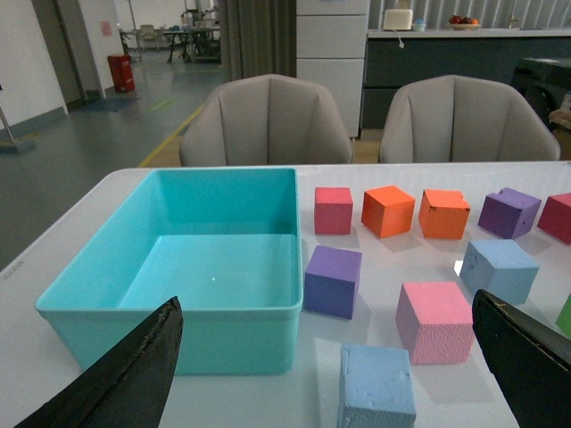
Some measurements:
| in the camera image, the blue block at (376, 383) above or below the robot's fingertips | Below. |
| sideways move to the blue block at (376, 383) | Right: 0.065 m. |
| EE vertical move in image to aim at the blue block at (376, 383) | Down. |
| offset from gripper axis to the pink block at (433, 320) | Right: 0.135 m / down: 0.188 m. |
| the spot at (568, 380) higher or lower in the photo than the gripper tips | Lower. |
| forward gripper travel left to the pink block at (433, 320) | 0.171 m. |
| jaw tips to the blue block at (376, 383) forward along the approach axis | 0.105 m. |
